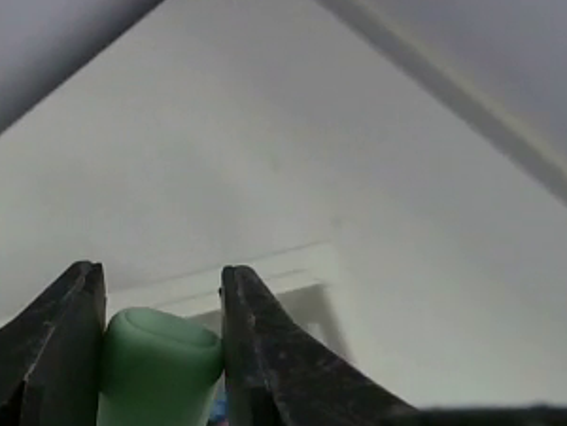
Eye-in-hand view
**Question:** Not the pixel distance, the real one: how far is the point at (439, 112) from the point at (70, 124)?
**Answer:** 25.9 centimeters.

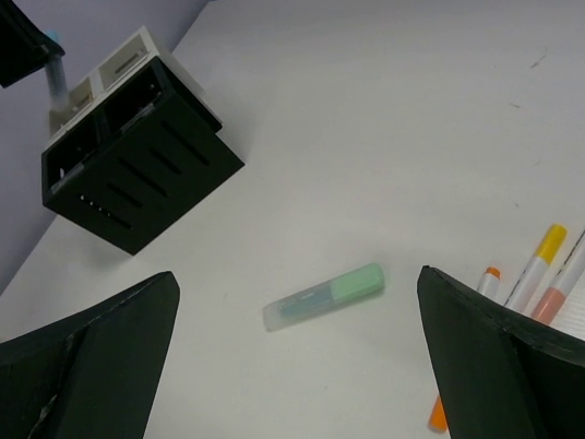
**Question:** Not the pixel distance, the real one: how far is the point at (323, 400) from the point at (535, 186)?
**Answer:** 24.0 centimeters.

